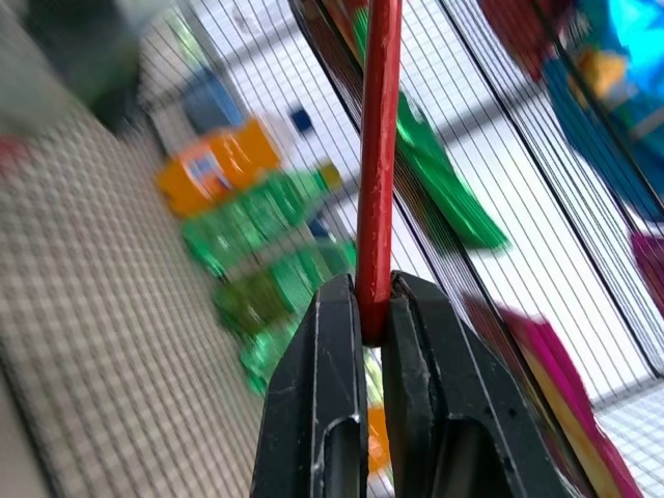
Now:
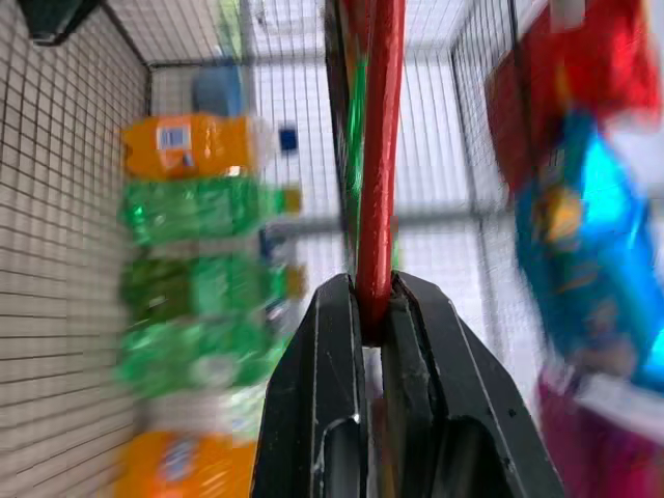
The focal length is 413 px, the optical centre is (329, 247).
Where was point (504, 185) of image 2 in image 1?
[526, 70]
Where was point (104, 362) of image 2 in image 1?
[234, 380]
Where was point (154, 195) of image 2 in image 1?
[207, 225]
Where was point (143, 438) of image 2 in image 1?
hidden
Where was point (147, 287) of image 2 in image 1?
[238, 307]
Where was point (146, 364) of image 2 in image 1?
[268, 372]
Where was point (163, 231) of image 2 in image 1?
[230, 253]
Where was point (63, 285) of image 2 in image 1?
[175, 334]
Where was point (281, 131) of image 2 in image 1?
[291, 115]
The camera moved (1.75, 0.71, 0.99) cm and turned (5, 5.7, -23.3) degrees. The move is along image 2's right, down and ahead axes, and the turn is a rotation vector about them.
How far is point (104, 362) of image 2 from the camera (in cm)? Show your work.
Match in image 1: (234, 380)
Lens distortion: small
With the camera's turn undone = (234, 380) rotated by (-5, -5.7, 23.3) degrees = (131, 365)
Disparity in x = 131 - 104 = 27 px
Pixels from centre = 131 - 329 = -198 px
Depth = (focal length × move right - pixels from centre × move ahead) / disparity = (413 × 1.75 - (-198) × 0.99) / 27 = (722.75 - (-196.02)) / 27 = 918.77 / 27 = 34.0 cm
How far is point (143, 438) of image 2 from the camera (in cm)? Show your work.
Match in image 1: hidden, so can't triangulate
Depth by eye ≈ 36.2 cm
